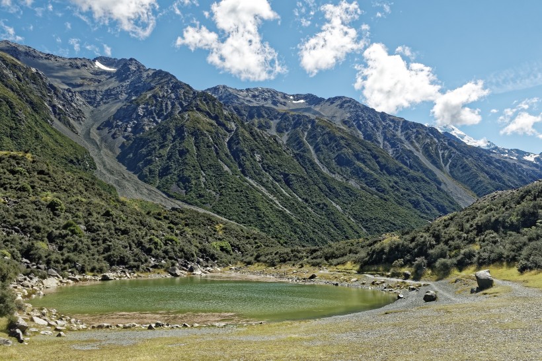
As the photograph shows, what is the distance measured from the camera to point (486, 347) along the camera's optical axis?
17453mm

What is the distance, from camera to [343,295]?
180 ft

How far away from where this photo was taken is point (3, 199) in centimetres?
7938

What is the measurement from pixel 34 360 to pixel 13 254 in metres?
53.9

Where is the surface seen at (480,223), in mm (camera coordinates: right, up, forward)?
(41611, -8453, 71000)

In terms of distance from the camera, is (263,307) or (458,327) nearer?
(458,327)

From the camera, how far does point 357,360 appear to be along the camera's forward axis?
1708 cm

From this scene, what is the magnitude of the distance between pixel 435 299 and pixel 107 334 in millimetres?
35340

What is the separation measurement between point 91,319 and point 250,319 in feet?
51.1

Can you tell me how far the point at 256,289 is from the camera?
64750 millimetres

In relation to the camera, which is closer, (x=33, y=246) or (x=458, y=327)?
(x=458, y=327)

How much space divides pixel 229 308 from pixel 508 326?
30098 millimetres

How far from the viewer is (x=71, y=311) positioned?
38.3m

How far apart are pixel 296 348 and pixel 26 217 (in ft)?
257

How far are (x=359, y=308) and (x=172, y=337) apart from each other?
24389 mm

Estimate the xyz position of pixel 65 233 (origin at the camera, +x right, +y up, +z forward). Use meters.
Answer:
(-45.96, -11.88, 79.94)

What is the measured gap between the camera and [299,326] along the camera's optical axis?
2986 centimetres

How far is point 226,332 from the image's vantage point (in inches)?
1144

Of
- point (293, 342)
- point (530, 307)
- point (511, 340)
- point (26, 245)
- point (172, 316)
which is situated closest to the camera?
point (511, 340)

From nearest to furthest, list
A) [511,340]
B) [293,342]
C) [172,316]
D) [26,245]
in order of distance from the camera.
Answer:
1. [511,340]
2. [293,342]
3. [172,316]
4. [26,245]

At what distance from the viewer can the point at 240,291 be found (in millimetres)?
60250

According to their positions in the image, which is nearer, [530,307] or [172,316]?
[530,307]

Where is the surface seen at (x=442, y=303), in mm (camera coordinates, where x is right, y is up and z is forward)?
(18846, -13472, 39344)
